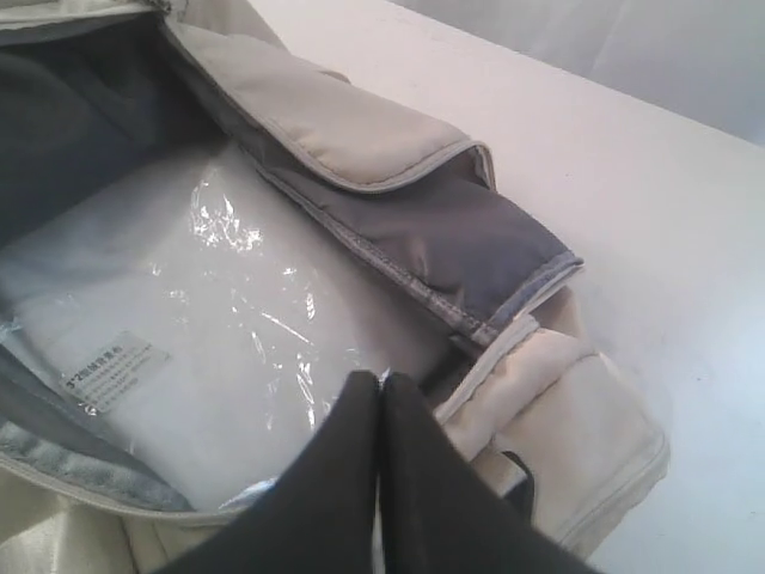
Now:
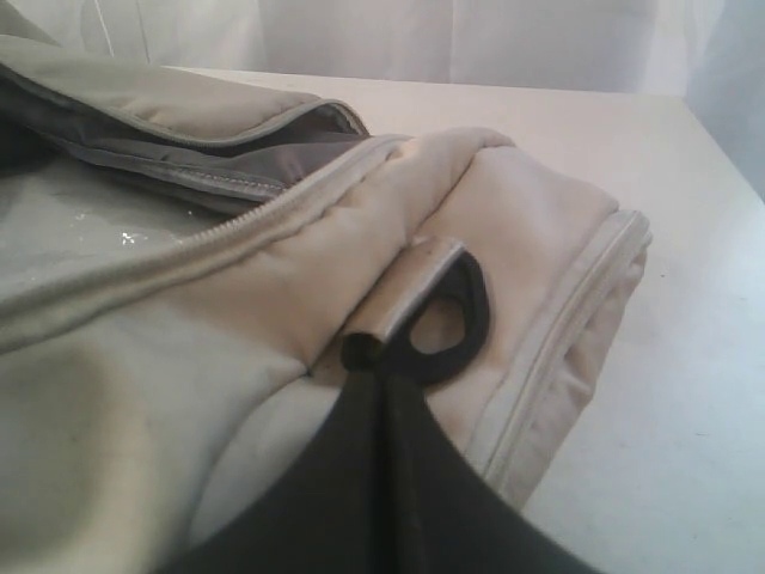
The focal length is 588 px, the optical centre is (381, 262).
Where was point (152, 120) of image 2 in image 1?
[320, 159]
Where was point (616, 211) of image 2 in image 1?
[648, 446]
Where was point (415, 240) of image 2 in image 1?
[496, 437]
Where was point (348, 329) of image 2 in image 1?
hidden
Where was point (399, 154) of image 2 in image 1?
[503, 371]
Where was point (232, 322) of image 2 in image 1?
hidden
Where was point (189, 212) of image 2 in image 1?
[329, 244]
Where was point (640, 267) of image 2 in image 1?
[648, 493]
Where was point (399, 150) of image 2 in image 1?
[505, 364]
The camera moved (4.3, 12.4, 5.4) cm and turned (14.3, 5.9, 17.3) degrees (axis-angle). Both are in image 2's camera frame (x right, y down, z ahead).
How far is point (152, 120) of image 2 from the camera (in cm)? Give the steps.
Same point in image 1: (320, 159)
Lens distortion: small
With the camera's turn undone = (320, 159) rotated by (-14.3, -5.9, -17.3) degrees = (253, 337)
Parallax in y = 337 − 120 = 217 px
Pixels from centre = 337 − 262 = 75 px
Depth = (focal length × move down − pixels from centre × move ahead) ÷ parallax = (588 × 12.4 − 75 × 5.4) ÷ 217 = (7291.2 − 405) ÷ 217 = 6886.2 ÷ 217 = 31.7 cm
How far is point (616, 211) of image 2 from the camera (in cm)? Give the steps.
Same point in image 1: (648, 446)
Lens distortion: small
With the camera's turn undone = (648, 446) rotated by (-14.3, -5.9, -17.3) degrees = (667, 520)
Parallax in y = 520 − 211 = 309 px
Pixels from centre = 520 − 262 = 258 px
Depth = (focal length × move down − pixels from centre × move ahead) ÷ parallax = (588 × 12.4 − 258 × 5.4) ÷ 309 = (7291.2 − 1393.2) ÷ 309 = 5898 ÷ 309 = 19.1 cm
